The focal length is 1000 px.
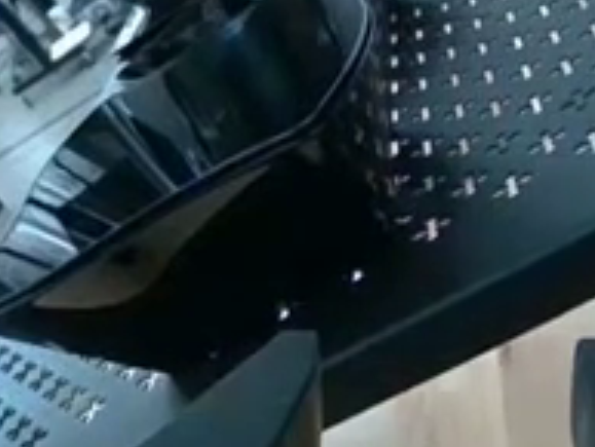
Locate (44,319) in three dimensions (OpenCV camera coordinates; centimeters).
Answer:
(-4.8, 1.8, 19.8)

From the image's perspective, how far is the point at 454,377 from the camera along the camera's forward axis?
38.2 centimetres

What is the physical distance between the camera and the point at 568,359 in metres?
0.349

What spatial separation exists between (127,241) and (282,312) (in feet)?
0.105

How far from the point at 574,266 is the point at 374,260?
4.5 cm

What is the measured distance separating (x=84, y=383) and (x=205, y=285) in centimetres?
5.0

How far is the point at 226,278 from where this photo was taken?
191mm

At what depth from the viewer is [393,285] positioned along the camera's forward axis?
17.8 cm

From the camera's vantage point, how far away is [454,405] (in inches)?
14.51

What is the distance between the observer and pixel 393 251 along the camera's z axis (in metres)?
0.187

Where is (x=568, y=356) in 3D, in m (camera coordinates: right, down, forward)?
(0.097, 0.047, 0.351)

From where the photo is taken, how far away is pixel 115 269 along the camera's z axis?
0.192 meters

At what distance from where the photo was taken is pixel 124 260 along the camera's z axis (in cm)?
19.1

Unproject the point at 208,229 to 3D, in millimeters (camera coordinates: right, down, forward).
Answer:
(-16, 1, 185)

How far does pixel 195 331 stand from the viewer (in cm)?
20.0
